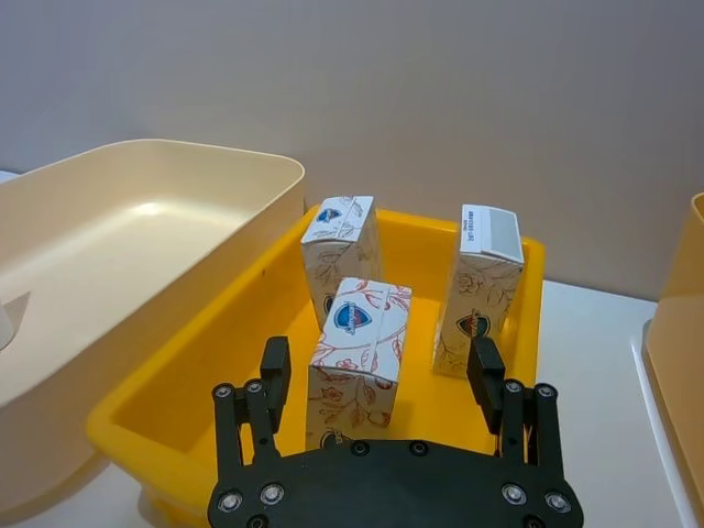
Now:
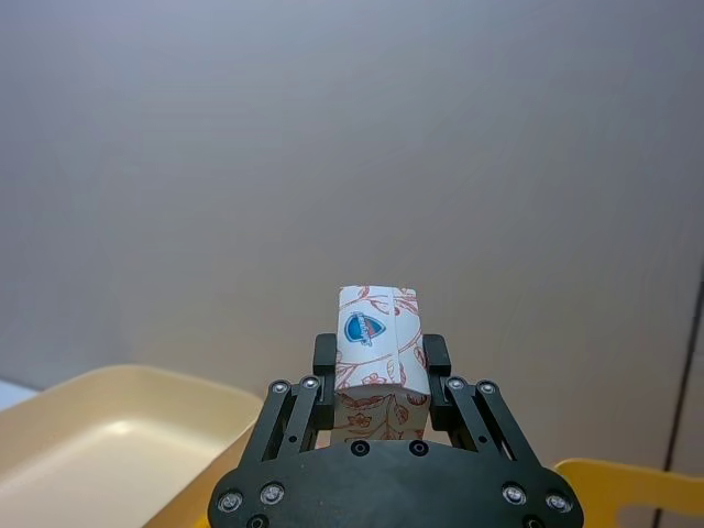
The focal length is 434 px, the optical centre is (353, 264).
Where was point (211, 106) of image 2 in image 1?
out of view
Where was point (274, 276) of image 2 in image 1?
out of view
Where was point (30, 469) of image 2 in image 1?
[62, 245]
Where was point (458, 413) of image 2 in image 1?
on the gripper
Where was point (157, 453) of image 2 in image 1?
[193, 230]
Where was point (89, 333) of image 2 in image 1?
[91, 107]
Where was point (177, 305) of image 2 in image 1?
[184, 52]
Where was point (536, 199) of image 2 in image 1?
out of view
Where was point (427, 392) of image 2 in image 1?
moved
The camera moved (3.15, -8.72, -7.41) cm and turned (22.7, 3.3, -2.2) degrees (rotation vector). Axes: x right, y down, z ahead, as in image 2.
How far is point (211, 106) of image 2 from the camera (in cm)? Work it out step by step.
Match in image 1: out of view, so can't triangulate
Depth ≈ 46.0 cm
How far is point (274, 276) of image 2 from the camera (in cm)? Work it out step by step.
Match in image 1: out of view, so can't triangulate
Depth ≈ 47.0 cm
